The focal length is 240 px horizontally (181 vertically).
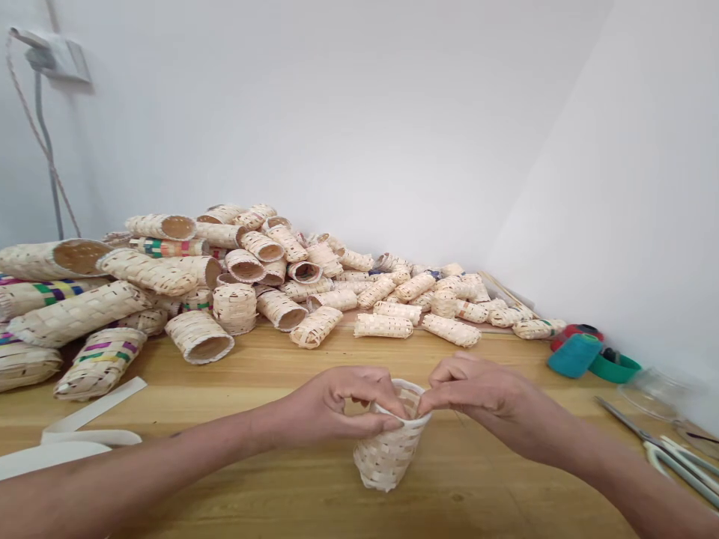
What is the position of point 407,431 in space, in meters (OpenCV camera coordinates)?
(0.041, 0.182, 0.197)

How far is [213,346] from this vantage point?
39.8 cm

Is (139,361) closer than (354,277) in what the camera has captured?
Yes

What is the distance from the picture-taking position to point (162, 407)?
299mm

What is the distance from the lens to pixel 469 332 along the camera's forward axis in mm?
453

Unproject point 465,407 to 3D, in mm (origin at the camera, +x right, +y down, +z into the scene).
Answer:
(90, 155, 194)

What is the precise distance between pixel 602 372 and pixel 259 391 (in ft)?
2.000

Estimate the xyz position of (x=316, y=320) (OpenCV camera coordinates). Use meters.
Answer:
(-0.076, 0.122, 0.434)

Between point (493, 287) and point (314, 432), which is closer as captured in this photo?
point (314, 432)

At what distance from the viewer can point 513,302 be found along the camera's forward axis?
25.05 inches

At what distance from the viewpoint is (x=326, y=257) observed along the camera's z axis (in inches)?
23.09

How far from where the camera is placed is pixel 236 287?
0.417 m

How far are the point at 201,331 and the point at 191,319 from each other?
4.4cm

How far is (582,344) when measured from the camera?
1.285 ft

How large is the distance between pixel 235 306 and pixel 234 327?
0.196 ft

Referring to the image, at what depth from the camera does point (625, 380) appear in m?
0.410

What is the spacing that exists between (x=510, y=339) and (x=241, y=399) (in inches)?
22.20

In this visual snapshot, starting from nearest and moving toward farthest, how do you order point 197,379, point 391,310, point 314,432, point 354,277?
point 314,432, point 197,379, point 391,310, point 354,277

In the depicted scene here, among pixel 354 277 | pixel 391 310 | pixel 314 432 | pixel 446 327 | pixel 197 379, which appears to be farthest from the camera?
pixel 354 277

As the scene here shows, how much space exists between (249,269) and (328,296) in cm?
18.7

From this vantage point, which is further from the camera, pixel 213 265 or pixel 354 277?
pixel 354 277

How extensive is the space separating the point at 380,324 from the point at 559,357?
13.35 inches

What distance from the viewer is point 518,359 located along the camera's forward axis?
472mm
